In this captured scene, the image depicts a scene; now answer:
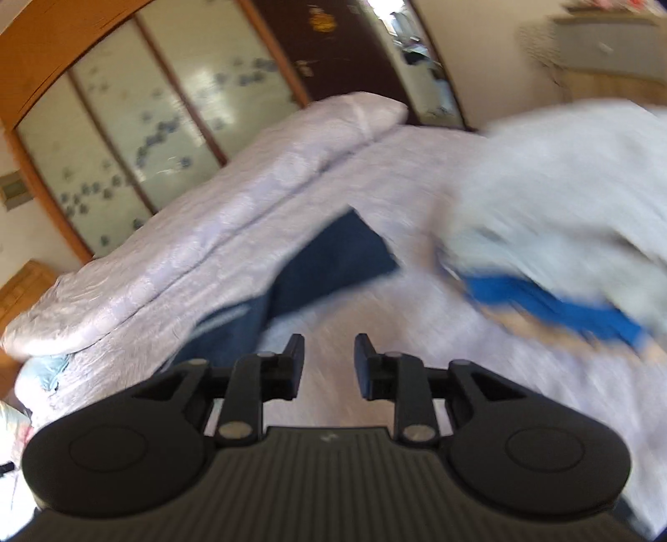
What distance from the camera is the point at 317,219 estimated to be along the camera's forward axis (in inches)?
26.77

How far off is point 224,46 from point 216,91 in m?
0.346

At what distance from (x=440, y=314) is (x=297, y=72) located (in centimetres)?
213.5

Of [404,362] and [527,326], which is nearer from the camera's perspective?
[404,362]

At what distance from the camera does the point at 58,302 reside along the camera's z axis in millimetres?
1146

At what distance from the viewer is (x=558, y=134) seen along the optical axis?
0.183 metres

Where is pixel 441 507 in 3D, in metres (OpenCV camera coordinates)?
(0.020, 0.037, 0.036)

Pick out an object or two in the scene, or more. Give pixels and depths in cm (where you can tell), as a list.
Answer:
- sliding-door wardrobe (146,121): 178.2 cm
- pants (334,259)
- blue band (510,290)

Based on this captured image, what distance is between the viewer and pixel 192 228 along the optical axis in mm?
905

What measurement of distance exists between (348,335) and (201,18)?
7.524ft

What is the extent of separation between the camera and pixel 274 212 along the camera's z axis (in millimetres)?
863

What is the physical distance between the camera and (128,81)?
1598mm

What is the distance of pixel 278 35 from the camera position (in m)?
1.695

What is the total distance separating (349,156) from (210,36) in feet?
5.350

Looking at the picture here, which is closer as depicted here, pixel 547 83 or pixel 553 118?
pixel 553 118

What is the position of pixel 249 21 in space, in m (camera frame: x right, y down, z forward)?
(-0.457, -1.723, 1.580)

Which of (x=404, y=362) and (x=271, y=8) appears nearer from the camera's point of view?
(x=404, y=362)

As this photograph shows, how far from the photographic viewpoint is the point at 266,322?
1.469ft
